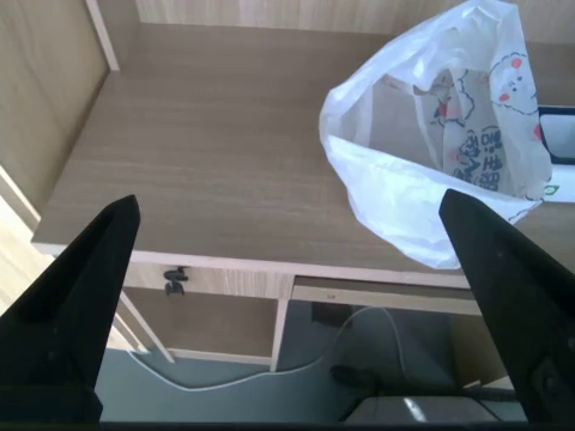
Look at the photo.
The counter at (216,156) appears at a camera distance of 21.3 inches.
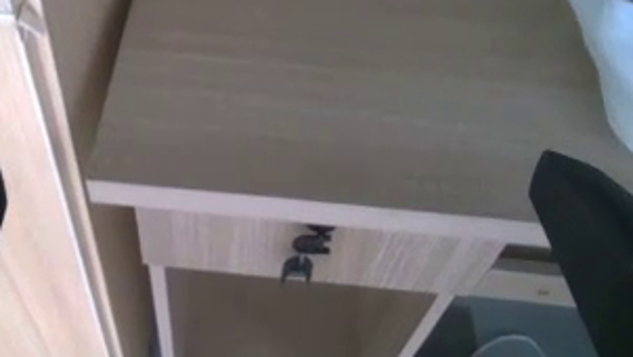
The surface at (367,183) appears at a camera distance of 20.2 inches.
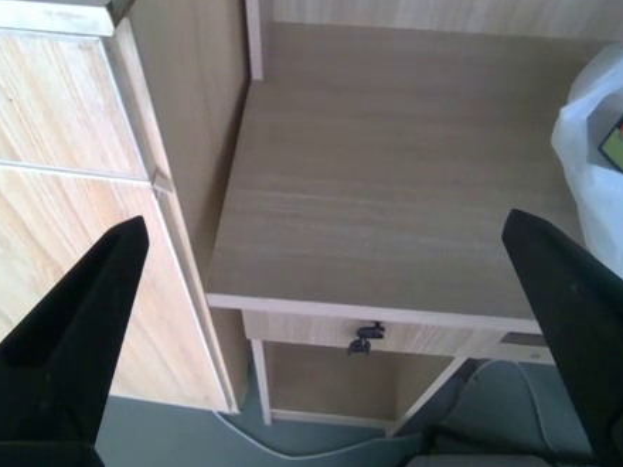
The surface at (14,62) appears at a camera distance of 11.8 inches.
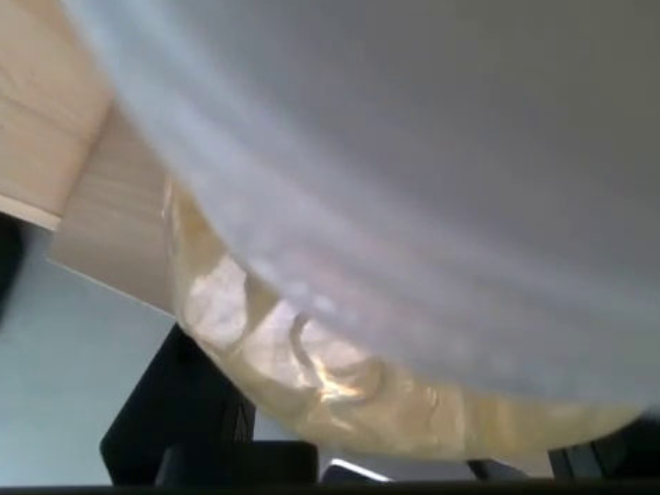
The surface at (131,260) appears at a camera distance of 23.7 inches.
